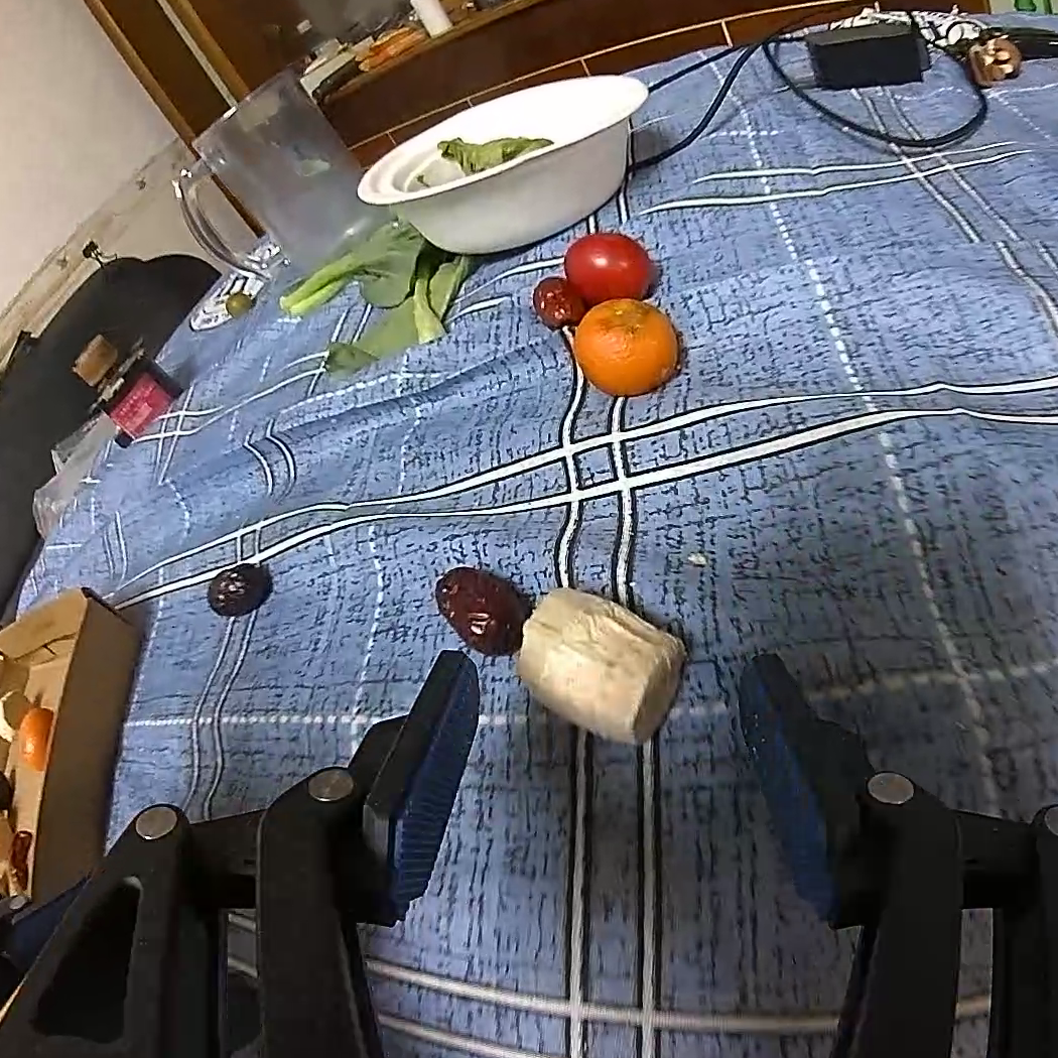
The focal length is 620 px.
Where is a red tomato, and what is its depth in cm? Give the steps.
Location: (606, 266)
Endpoints: (564, 273), (651, 261)
Apparent span = √((651 − 564)² + (273 − 261)²) = 88 px
True span ≈ 3.3 cm
Distance = focal length × true span ÷ apparent span = 620 × 3.3 ÷ 88 = 23.2 cm
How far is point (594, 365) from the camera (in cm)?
18.7
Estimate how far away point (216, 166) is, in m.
0.295
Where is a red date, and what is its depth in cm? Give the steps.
Location: (483, 608)
Endpoints: (458, 634), (509, 583)
Apparent span = √((509 − 458)² + (634 − 583)²) = 72 px
True span ≈ 1.9 cm
Distance = focal length × true span ÷ apparent span = 620 × 1.9 ÷ 72 = 16.4 cm
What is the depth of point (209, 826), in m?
0.068
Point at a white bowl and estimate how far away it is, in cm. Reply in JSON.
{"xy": [505, 207], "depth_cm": 24.8}
